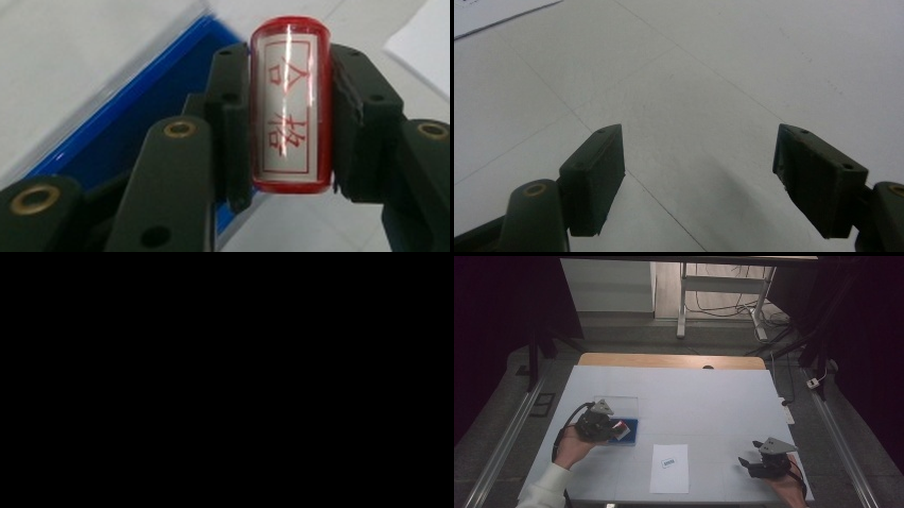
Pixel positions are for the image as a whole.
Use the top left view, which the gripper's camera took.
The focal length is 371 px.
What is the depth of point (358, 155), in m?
0.087
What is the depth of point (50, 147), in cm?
18.7
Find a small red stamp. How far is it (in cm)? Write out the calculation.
Location: (289, 106)
Edge pixels: (290, 17), (290, 193)
Span in the image = 193 - 17 = 176 px
Actual span ~ 4.8 cm
Depth = focal length * actual span / span in the image = 371 * 4.8 / 176 = 10.1 cm
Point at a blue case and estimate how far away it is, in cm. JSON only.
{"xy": [156, 92], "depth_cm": 18.4}
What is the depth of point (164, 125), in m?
0.081
